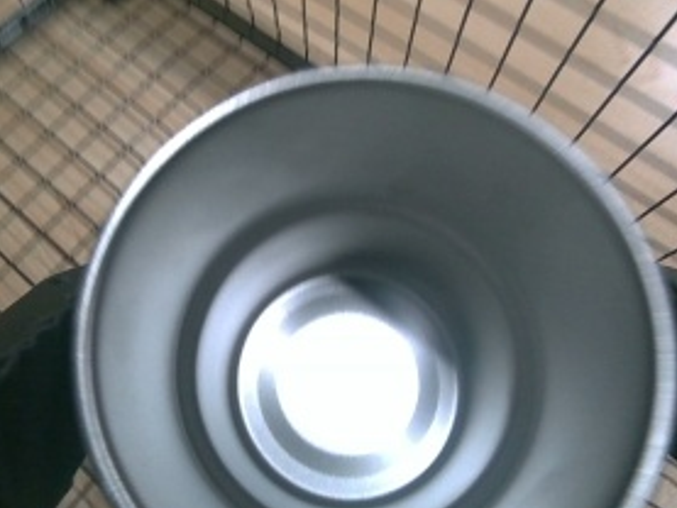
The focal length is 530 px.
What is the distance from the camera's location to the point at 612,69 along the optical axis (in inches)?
7.74

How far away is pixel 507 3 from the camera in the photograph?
0.207 meters

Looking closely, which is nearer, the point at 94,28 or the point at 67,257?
the point at 67,257

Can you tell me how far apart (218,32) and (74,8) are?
59mm

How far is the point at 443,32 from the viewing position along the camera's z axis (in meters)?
0.202

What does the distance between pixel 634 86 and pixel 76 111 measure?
0.659 feet

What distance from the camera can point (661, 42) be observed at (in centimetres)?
20.1

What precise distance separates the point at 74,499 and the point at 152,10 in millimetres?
172

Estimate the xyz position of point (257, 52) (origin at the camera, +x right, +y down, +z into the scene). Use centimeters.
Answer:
(-3.0, -7.5, 19.6)

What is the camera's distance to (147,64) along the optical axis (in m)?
0.193

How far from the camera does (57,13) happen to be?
200 mm

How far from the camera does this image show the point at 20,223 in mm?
170

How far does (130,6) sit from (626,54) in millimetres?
189

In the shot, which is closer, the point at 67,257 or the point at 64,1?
the point at 67,257

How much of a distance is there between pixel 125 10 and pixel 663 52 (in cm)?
20.4

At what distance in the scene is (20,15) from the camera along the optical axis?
0.648ft

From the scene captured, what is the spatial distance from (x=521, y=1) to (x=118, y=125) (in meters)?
0.160

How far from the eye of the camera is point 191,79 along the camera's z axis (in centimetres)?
19.1

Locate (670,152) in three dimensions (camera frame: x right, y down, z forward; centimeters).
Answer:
(11.5, -3.5, 18.6)

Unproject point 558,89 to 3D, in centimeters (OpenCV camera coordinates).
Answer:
(7.9, -6.0, 19.4)
